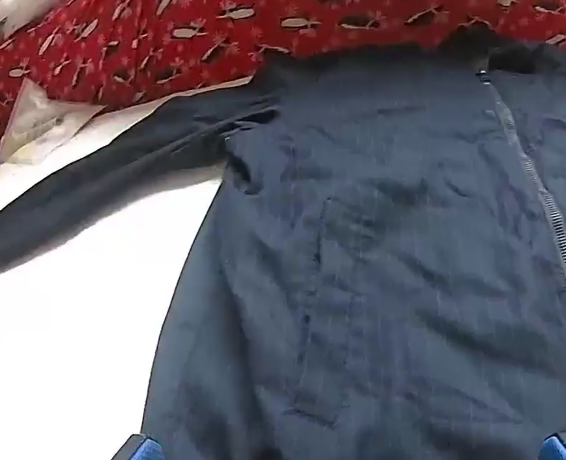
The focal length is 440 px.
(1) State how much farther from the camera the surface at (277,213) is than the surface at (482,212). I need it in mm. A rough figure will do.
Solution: 54
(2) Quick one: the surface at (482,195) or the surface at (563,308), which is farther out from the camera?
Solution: surface at (482,195)
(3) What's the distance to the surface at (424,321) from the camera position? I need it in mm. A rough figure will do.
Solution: 226
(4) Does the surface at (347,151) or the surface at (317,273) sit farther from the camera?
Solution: surface at (347,151)
